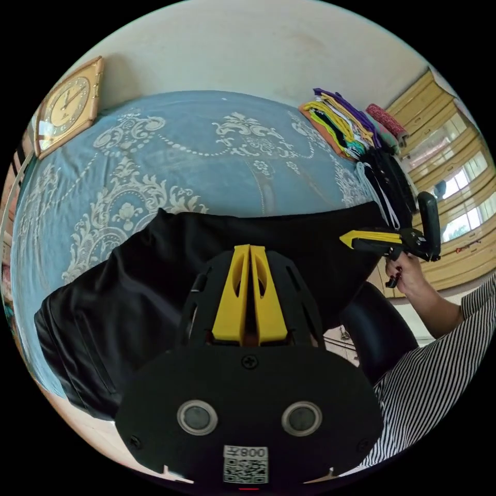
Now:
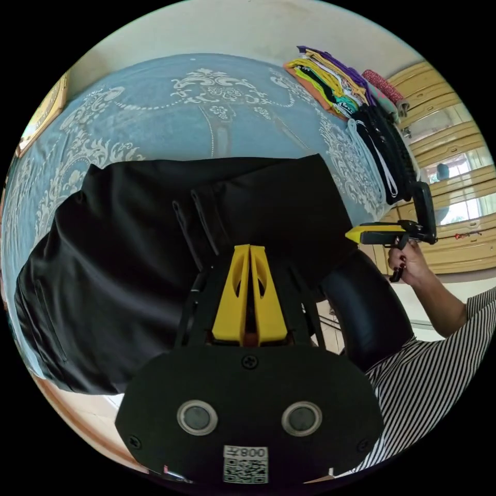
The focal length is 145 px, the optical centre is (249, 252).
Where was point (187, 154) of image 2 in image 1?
[244, 210]
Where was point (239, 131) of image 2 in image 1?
[280, 189]
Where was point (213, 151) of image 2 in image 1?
[264, 208]
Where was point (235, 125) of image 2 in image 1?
[276, 183]
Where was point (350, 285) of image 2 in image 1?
[362, 312]
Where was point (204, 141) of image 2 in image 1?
[256, 199]
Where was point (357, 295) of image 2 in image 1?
[368, 319]
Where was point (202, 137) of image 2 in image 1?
[253, 194]
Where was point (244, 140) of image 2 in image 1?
[284, 198]
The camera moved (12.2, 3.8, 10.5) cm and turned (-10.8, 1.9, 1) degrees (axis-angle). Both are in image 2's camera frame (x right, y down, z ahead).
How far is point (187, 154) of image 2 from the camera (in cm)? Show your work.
In image 1: (244, 210)
Lens distortion: too large to triangulate
Depth by eye ≈ 29.3 cm
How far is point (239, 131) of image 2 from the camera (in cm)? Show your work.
In image 1: (280, 189)
Lens distortion: too large to triangulate
Depth by eye ≈ 34.8 cm
